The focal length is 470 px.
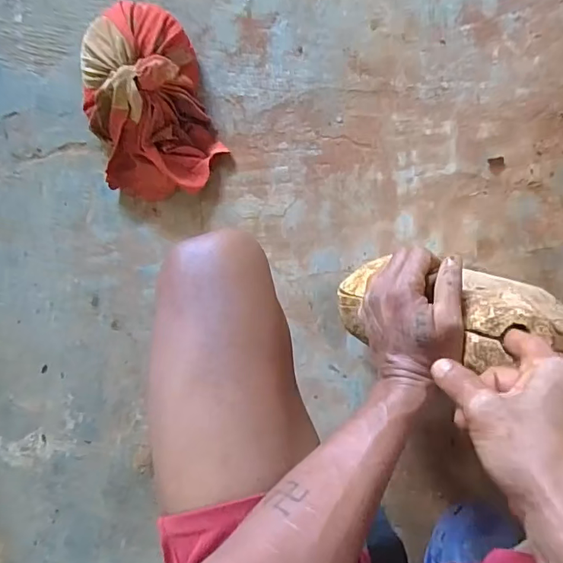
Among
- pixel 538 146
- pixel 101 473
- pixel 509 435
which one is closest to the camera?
pixel 509 435

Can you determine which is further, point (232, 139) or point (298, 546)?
point (232, 139)

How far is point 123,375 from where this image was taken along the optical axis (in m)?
0.694

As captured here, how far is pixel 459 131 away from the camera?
0.639 metres

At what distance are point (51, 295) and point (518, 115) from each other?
71.5 centimetres

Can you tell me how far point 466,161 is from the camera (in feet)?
2.097

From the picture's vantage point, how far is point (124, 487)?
70.6 centimetres

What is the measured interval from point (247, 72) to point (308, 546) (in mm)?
601

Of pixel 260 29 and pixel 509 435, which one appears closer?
pixel 509 435

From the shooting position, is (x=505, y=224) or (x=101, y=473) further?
(x=101, y=473)

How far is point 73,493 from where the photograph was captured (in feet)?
2.358

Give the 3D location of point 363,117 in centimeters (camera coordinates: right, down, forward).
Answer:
(11.4, -22.8, 65.4)

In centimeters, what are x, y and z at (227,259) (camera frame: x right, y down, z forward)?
(-5.0, -2.0, 43.4)

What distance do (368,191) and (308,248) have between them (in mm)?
115

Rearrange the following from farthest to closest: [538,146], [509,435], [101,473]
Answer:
[101,473] > [538,146] > [509,435]

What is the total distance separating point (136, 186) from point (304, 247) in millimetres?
262

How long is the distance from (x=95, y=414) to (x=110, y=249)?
0.824ft

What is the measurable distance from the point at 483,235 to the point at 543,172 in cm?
11.2

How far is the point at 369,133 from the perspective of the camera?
0.656m

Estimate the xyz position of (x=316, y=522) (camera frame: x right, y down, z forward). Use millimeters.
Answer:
(24, 165, 318)

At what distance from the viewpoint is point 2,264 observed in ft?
2.306

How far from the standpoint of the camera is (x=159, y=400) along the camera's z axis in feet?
1.359

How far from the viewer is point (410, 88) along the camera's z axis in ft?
2.114
